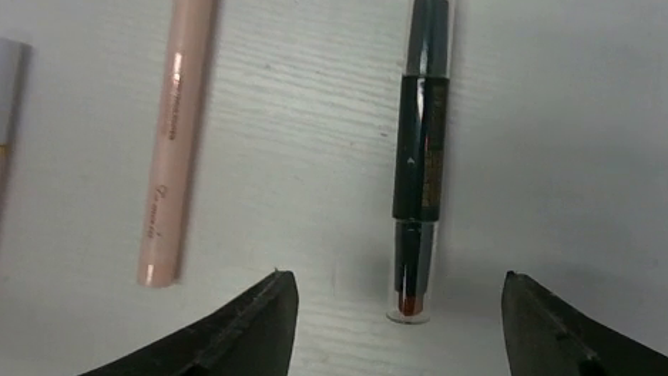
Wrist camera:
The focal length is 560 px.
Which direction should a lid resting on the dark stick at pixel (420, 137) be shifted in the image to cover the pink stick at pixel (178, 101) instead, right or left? Left.
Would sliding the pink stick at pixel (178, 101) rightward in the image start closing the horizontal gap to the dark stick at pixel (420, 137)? Yes.
